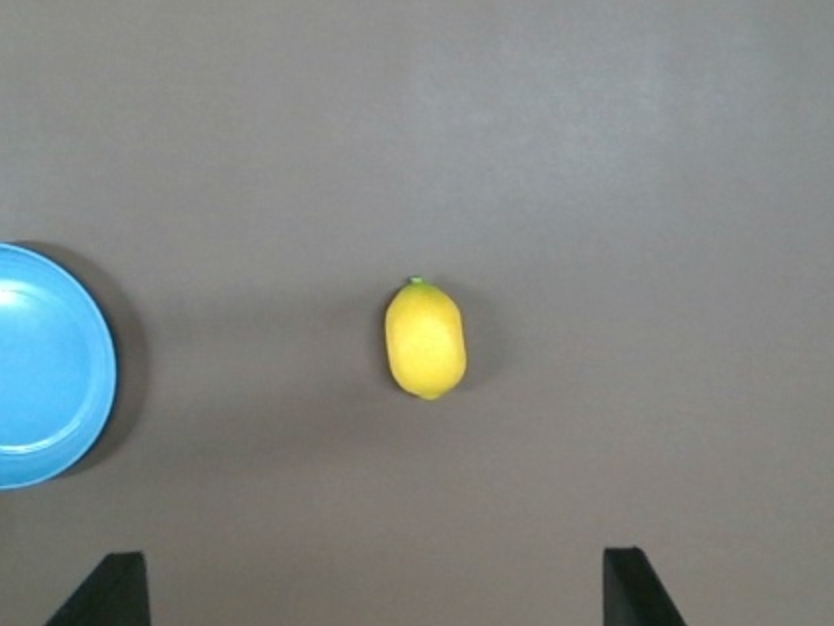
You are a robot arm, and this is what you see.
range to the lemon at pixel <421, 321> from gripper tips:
40.4 centimeters
